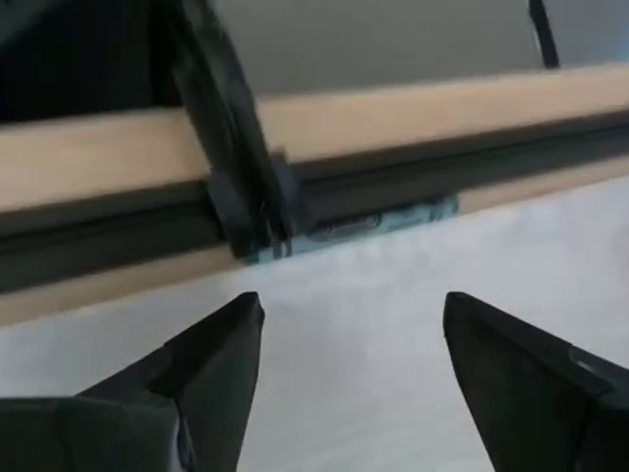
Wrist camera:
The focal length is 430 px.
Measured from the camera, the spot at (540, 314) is 19.0 centimeters away.
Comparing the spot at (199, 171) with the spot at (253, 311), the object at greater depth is the spot at (199, 171).
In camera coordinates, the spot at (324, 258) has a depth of 16.0 centimeters.
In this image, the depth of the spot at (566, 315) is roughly 19.5 centimeters.
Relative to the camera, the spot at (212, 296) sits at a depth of 14.6 centimeters.
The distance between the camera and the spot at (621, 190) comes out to 21.7 centimeters.
